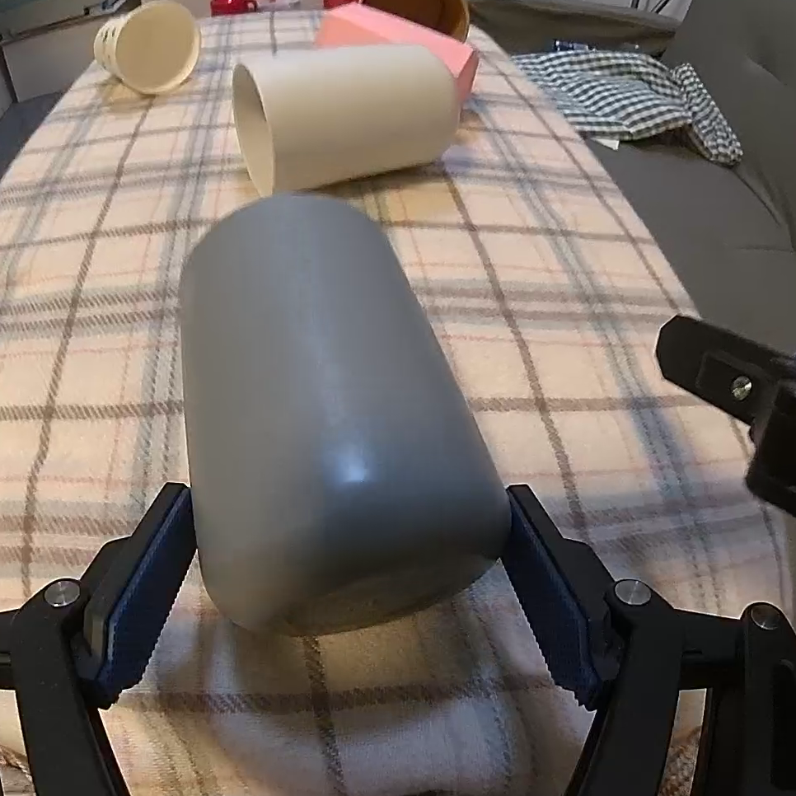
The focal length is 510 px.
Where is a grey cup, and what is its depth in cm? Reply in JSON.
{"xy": [318, 406], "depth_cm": 9.3}
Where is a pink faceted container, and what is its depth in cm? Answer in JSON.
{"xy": [378, 26], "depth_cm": 27.1}
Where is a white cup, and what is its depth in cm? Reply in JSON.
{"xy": [348, 114], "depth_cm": 20.7}
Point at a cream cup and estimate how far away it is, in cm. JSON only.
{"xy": [149, 44], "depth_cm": 30.0}
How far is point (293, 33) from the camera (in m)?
0.408
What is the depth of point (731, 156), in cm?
69.9
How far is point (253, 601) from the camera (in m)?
0.087
